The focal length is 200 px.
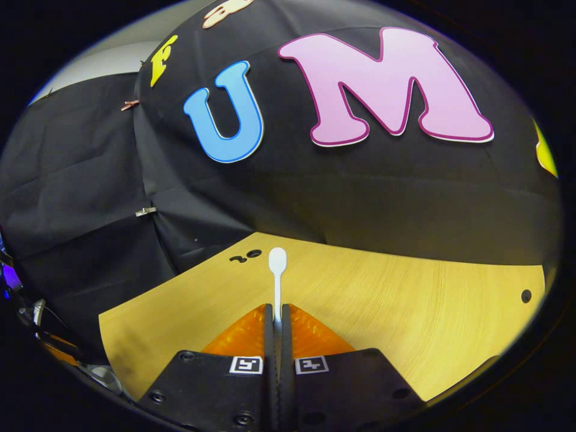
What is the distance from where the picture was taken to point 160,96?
0.548 metres

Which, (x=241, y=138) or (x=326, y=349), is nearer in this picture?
(x=326, y=349)

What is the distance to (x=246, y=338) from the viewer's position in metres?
0.087

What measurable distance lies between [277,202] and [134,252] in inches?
31.01

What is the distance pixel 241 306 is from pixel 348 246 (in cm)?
33.8

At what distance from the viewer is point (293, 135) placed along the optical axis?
422mm

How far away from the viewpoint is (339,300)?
1.132ft

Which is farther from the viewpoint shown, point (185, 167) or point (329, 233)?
point (185, 167)

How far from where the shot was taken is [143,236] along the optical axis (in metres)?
0.781

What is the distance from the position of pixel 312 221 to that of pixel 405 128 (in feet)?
1.226

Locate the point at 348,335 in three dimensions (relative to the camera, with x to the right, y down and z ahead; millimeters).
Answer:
(105, 221, 253)

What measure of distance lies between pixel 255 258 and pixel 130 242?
688 mm

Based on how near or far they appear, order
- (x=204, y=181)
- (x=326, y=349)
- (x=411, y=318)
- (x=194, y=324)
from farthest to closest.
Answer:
(x=204, y=181), (x=194, y=324), (x=411, y=318), (x=326, y=349)

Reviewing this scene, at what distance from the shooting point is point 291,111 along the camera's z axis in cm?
38.6

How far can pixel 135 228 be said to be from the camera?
0.747 meters

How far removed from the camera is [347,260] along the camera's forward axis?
0.477 metres

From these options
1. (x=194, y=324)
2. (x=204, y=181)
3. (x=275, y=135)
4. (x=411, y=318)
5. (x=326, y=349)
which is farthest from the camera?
(x=204, y=181)

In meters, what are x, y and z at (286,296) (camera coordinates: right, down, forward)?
(-0.001, 0.199, 0.392)

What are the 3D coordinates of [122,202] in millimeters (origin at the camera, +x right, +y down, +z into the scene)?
(-804, -86, 692)

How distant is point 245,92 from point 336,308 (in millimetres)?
606

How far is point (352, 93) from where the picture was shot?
28.8cm

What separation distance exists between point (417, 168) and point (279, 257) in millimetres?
331

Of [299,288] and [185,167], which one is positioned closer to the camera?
[299,288]
